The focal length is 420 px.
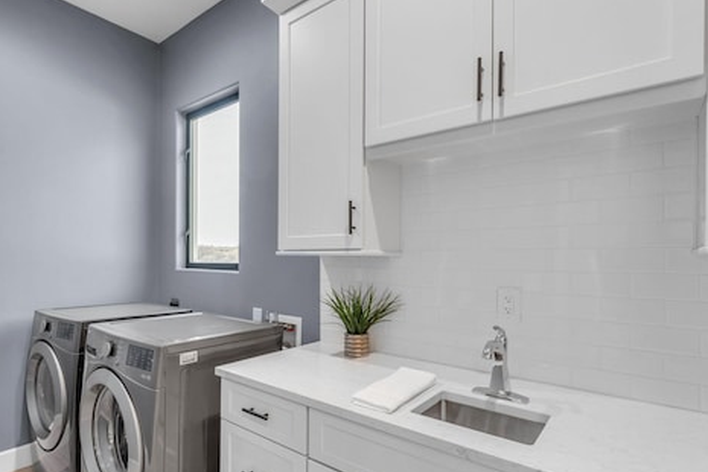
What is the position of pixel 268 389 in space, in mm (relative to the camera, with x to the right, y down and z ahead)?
(-299, 529, 1401)

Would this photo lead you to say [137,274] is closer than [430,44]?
No

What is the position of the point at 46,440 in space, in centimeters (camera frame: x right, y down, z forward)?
(-169, 112, 209)

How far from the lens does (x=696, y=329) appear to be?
1290 millimetres

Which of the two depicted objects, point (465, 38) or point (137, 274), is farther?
point (137, 274)

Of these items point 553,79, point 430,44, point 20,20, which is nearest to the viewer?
point 553,79

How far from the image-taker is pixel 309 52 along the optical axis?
182 cm

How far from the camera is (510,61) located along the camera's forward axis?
4.34 ft

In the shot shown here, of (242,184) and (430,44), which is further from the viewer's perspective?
(242,184)

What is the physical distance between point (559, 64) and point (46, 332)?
2688 millimetres

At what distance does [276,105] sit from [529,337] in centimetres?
173

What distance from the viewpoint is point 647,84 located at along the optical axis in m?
1.13

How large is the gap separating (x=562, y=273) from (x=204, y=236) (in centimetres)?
231

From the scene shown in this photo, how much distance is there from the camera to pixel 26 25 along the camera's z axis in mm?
2453

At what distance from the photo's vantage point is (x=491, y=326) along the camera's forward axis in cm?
162

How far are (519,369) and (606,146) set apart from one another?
79cm

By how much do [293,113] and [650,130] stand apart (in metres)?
1.27

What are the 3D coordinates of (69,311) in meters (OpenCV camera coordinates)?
(-1.72, 0.46, 2.36)

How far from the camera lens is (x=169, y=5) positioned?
2.74m

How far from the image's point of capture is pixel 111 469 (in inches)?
68.7

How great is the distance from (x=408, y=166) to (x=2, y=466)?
2874 millimetres

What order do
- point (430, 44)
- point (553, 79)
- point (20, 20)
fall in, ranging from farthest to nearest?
point (20, 20) → point (430, 44) → point (553, 79)

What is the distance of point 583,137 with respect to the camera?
148 cm
